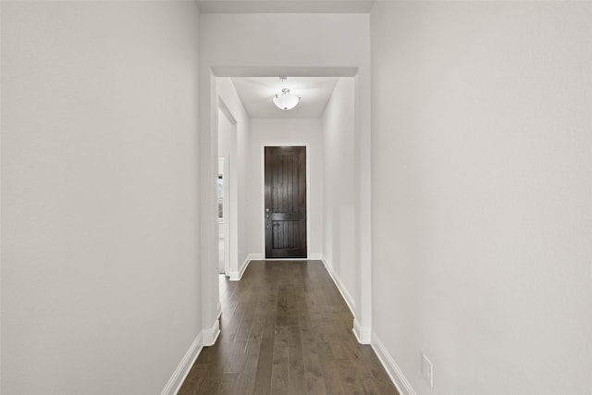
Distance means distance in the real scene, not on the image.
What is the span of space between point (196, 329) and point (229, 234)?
8.55 feet

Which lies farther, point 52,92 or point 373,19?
point 373,19

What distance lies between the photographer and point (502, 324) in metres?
1.14

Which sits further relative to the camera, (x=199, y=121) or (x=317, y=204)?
(x=317, y=204)

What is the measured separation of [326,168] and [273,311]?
2.90m

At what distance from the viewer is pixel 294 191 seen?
262 inches

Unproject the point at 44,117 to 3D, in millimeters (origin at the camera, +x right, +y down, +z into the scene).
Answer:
(-753, -241, 1002)

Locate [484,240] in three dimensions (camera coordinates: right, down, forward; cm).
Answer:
(70, 16, 124)

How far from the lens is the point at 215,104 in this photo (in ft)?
9.88

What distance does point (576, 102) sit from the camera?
2.85 ft

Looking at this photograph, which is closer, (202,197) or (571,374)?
(571,374)

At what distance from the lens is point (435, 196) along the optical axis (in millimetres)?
1644

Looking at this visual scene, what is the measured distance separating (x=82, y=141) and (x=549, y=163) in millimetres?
1488

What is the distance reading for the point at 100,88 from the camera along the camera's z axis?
1280mm

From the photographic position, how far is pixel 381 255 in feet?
8.33

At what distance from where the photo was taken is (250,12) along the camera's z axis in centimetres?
279

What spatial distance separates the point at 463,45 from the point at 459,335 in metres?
1.20

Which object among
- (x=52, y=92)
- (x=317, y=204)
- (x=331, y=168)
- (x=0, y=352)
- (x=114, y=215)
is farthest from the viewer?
(x=317, y=204)

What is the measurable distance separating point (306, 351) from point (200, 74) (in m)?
2.44

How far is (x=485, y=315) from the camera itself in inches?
48.7

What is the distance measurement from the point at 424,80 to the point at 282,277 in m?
3.94

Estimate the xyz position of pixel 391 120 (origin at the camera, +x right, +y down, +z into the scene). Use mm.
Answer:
(658, -528, 2299)

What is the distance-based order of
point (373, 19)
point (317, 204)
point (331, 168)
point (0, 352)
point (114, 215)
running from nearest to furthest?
1. point (0, 352)
2. point (114, 215)
3. point (373, 19)
4. point (331, 168)
5. point (317, 204)
